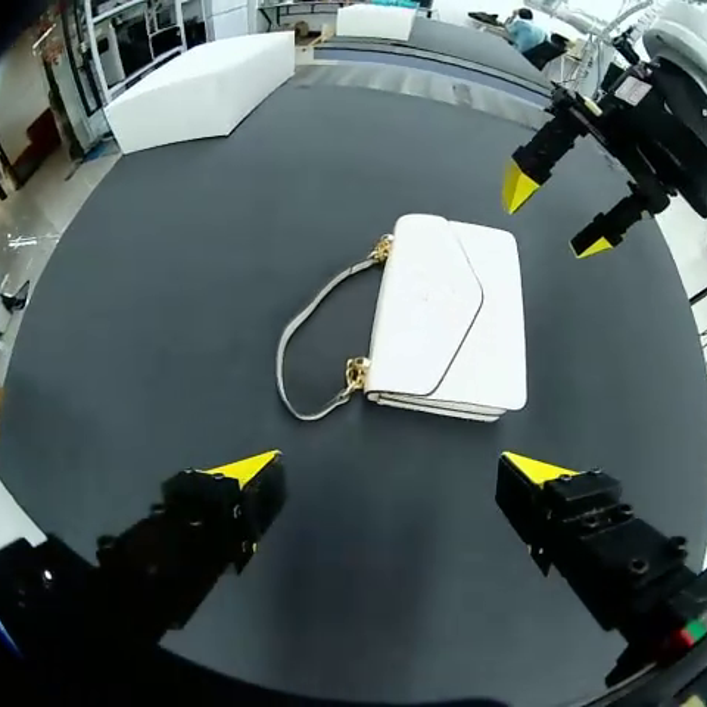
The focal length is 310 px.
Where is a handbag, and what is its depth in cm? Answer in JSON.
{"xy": [447, 332], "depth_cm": 26.6}
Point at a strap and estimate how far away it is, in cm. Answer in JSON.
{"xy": [355, 368], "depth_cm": 29.0}
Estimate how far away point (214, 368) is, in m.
0.283
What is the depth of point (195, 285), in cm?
31.4
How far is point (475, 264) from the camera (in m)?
0.300
